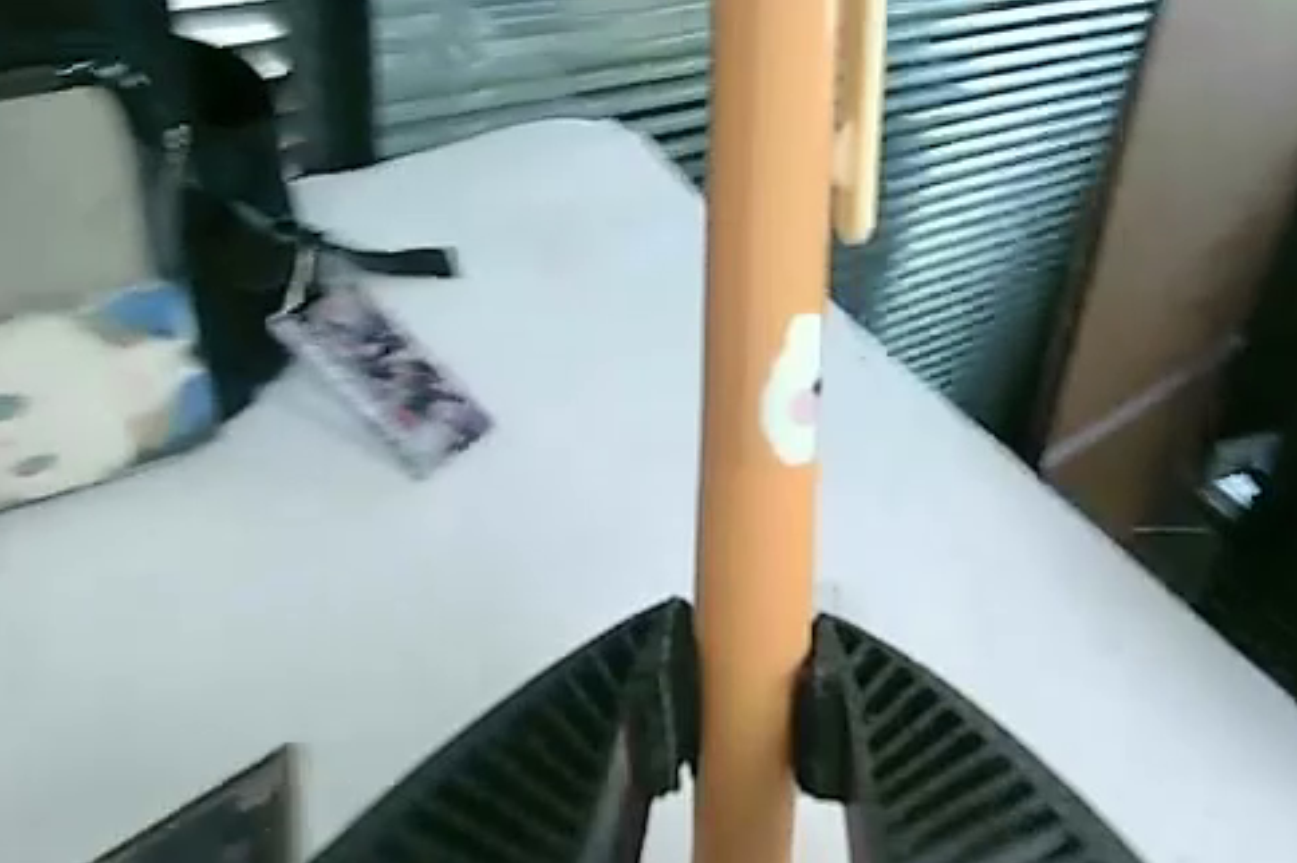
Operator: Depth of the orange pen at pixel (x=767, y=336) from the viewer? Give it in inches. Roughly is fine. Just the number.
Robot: 5
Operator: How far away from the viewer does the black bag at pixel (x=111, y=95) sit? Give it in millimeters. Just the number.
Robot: 416
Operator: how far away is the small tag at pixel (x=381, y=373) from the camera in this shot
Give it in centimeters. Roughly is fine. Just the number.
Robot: 56
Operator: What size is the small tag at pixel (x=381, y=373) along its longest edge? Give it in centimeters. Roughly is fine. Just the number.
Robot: 10
